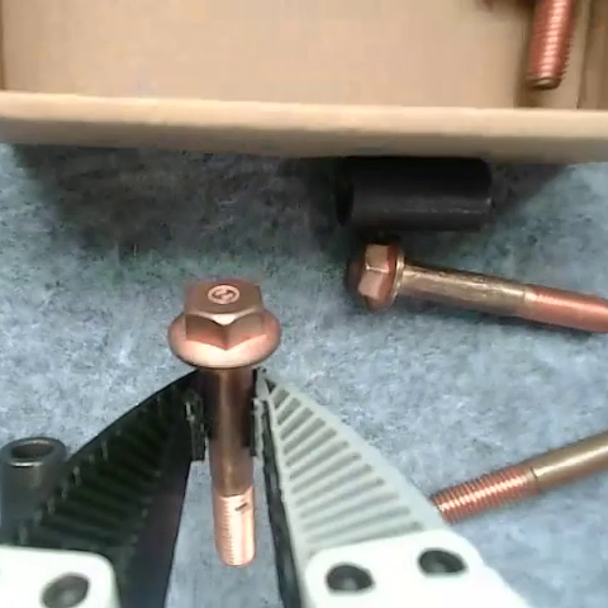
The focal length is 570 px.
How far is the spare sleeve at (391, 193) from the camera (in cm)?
13.9
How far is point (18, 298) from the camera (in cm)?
15.8
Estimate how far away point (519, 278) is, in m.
0.158
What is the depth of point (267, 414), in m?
0.119
